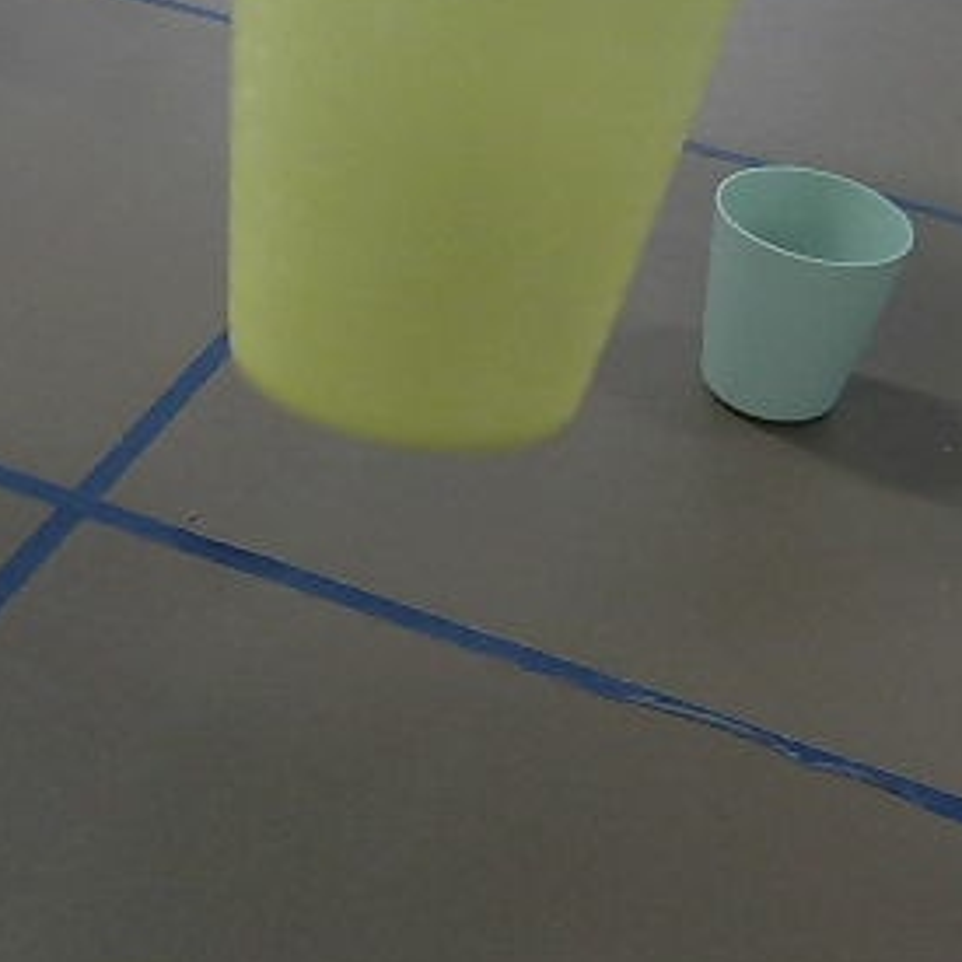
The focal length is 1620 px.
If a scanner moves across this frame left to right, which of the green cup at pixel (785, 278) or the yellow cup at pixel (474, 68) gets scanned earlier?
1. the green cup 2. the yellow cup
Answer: 2
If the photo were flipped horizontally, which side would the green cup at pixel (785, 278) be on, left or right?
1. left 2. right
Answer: 1
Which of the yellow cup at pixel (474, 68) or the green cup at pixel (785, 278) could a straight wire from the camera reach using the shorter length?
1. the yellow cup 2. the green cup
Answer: 1
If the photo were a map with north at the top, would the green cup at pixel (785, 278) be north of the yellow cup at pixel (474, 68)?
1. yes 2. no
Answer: 2
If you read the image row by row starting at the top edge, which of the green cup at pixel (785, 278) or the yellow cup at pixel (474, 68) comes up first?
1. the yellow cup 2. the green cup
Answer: 1
